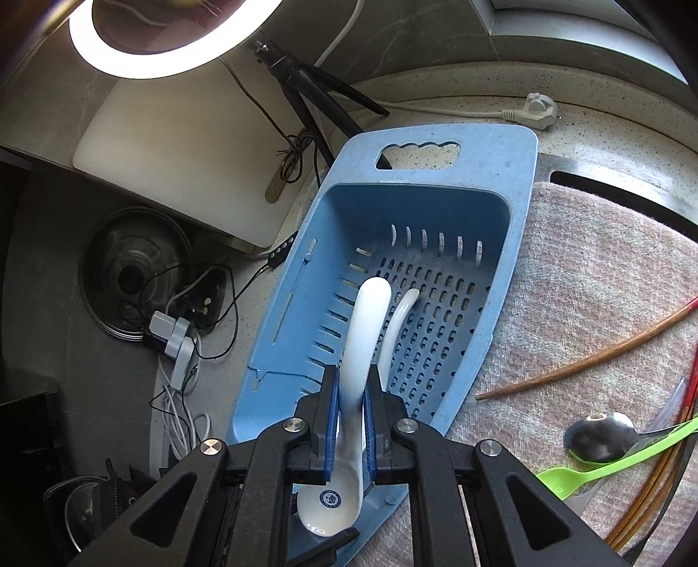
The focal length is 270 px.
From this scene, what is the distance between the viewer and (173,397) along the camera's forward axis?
484 mm

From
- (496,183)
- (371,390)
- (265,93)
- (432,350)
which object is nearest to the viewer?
(371,390)

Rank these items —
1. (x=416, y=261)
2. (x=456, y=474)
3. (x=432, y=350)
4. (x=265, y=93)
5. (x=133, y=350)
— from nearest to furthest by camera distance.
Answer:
(x=456, y=474)
(x=432, y=350)
(x=416, y=261)
(x=265, y=93)
(x=133, y=350)

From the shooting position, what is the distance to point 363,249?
26.8 cm

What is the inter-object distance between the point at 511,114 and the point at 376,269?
0.228 m

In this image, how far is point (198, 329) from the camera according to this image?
48.5 cm

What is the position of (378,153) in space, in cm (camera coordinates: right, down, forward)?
(2.3, -12.2, 19.5)

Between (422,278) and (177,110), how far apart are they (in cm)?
37.0

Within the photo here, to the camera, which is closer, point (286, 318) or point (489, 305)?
point (489, 305)

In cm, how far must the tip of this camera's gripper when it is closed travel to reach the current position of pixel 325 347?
14.5

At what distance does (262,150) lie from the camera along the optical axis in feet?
1.075

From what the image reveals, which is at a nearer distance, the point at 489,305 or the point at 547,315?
the point at 489,305

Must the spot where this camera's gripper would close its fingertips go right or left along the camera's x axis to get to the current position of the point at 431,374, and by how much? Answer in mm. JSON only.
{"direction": "right", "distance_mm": 61}

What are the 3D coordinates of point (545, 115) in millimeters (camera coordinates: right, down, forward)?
(187, -181, 160)

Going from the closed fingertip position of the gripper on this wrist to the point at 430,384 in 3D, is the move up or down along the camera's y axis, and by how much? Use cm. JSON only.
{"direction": "down", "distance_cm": 2.6}

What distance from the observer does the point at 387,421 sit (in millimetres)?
83

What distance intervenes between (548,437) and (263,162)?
1.430 feet

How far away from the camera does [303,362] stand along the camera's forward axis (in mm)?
264

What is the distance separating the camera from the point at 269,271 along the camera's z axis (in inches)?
14.99

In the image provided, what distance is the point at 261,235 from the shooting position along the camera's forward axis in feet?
1.231

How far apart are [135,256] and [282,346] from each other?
1.429ft

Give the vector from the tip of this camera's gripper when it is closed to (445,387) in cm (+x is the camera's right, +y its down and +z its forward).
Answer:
(6.9, 2.6, 5.7)

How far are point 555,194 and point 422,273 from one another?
13.1 cm

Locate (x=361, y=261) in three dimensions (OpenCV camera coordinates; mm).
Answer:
(11, -42, 268)

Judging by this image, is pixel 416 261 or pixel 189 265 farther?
pixel 189 265

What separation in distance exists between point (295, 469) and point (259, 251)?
37.7cm

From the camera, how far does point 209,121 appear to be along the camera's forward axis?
0.264 meters
